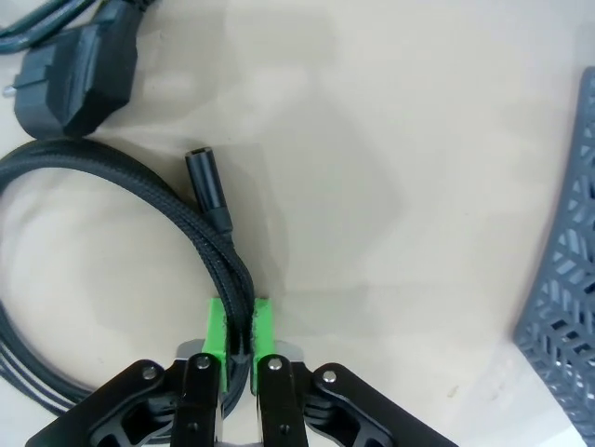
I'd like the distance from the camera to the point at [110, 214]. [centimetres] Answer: 12.9
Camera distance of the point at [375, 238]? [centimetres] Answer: 15.1
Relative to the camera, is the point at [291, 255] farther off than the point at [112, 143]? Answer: Yes.
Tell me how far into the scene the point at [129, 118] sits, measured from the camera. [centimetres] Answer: 11.7
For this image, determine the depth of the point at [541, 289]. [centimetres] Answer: 17.6
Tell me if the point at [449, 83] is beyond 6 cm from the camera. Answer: Yes.
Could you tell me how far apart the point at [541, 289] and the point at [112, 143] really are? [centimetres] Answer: 24.8
